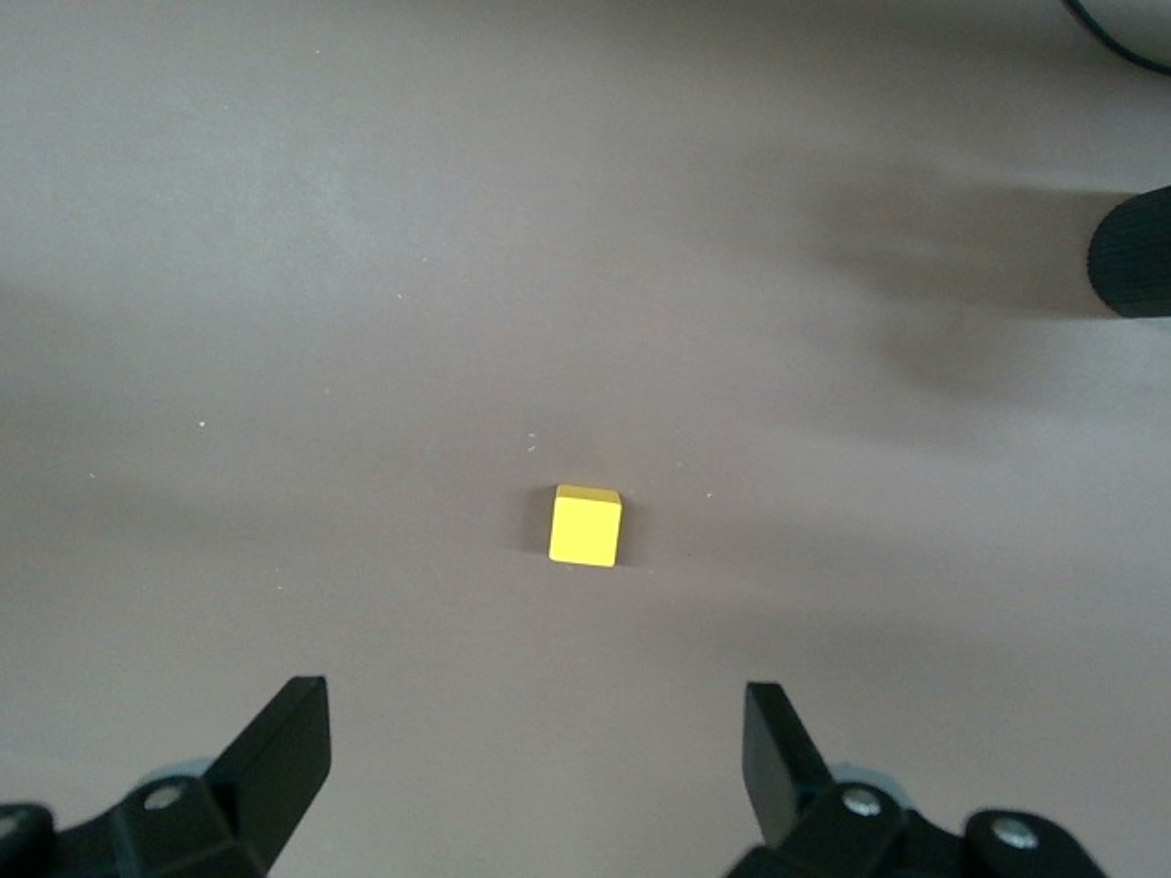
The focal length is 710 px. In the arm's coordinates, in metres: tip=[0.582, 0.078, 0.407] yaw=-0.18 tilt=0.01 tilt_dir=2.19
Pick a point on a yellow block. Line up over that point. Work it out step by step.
Yellow block: at (588, 513)
Going straight down, the gripper lands at: (575, 461)
Gap right in the image ≈ 0.009 m
Gap up in the image ≈ -0.033 m
Image right, in the arm's axes = (cos(yaw), sin(yaw)) = (cos(-0.18), sin(-0.18)) = (0.984, -0.179)
Image up, in the arm's axes = (-sin(yaw), cos(yaw)) = (0.179, 0.984)
Move = gap right × image right + gap up × image up = 0.009 × (0.984, -0.179) + (-0.033) × (0.179, 0.984) = (0.003, -0.034) m
Goal = tip + move = (0.582, 0.078) + (0.003, -0.034) = (0.585, 0.044) m
Length of the move = √(0.003² + (-0.034)²) = 0.034 m
Lined up before the move (within 0.02 m)? 0.034 ≥ 0.02, so no
